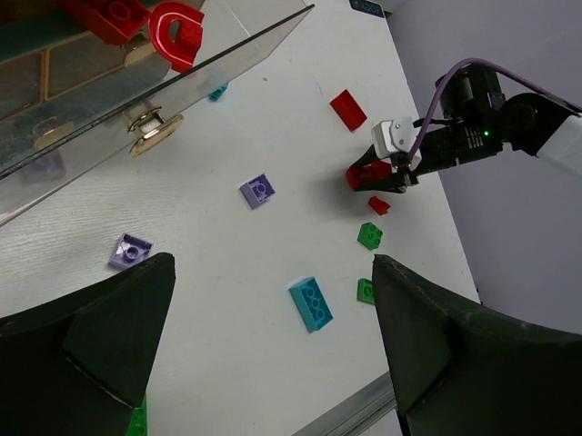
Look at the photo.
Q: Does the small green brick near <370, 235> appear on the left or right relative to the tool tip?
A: Right!
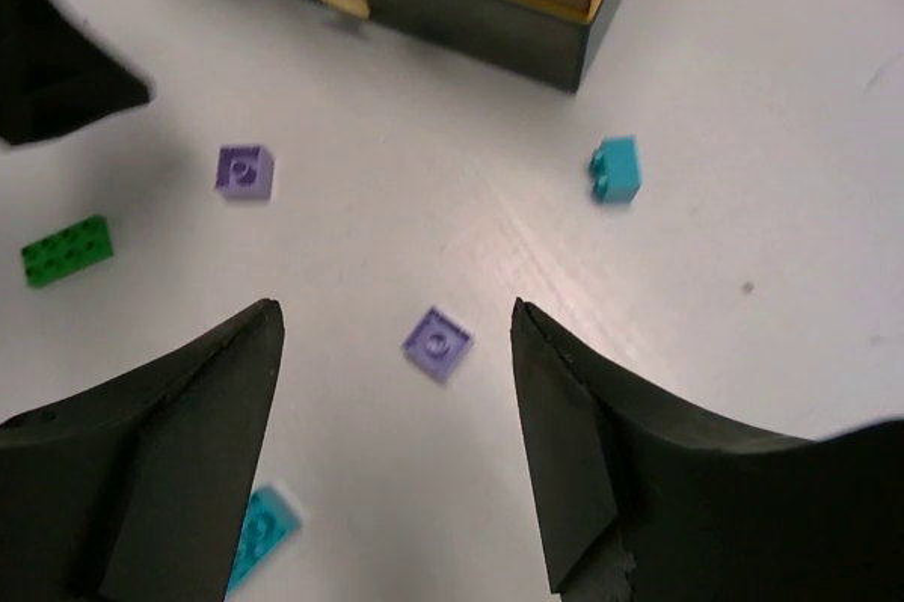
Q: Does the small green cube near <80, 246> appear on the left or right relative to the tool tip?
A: Left!
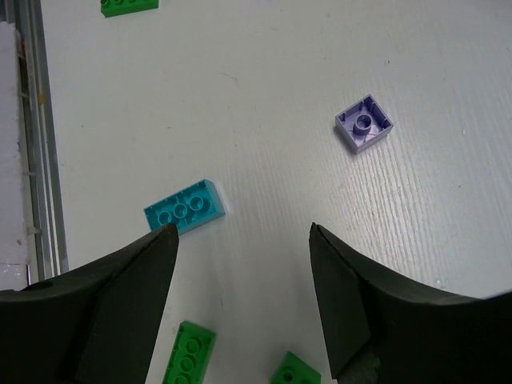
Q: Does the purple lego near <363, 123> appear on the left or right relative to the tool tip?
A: Right!
